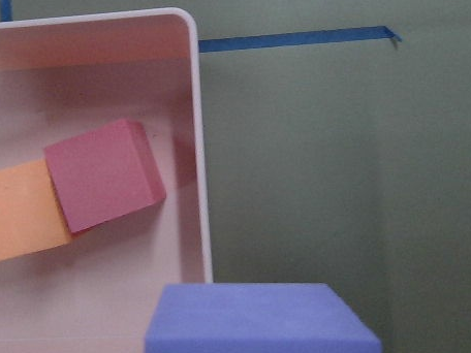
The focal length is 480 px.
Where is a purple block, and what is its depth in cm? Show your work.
Position in the image: (260, 335)
Edge pixels: (148, 331), (372, 331)
Size in the image = 372 - 148 = 224 px
Actual size ≈ 6.0 cm
Distance = focal length * actual size / size in the image = 480 * 6.0 / 224 = 12.9 cm
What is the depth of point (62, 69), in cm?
39.0
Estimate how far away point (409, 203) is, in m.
0.371
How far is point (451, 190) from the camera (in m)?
0.369
